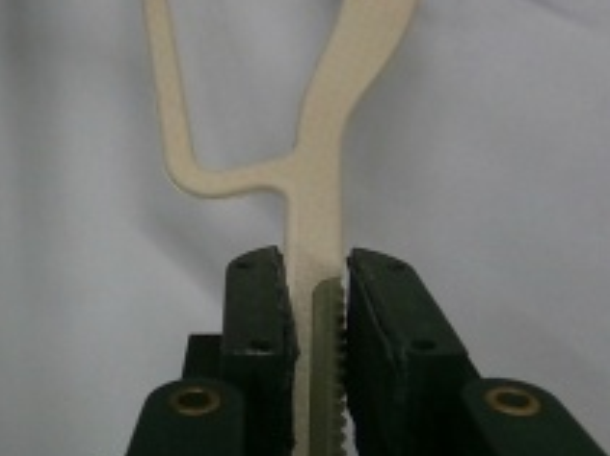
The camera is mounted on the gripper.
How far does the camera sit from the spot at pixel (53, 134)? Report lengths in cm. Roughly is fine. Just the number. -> 16
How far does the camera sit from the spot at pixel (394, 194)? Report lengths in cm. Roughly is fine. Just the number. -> 16
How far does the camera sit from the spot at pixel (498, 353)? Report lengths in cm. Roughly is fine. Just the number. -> 14
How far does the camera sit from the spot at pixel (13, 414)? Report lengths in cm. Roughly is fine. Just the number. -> 13
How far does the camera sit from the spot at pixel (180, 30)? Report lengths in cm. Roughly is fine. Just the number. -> 18
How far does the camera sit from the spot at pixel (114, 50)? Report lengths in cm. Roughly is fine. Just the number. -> 18
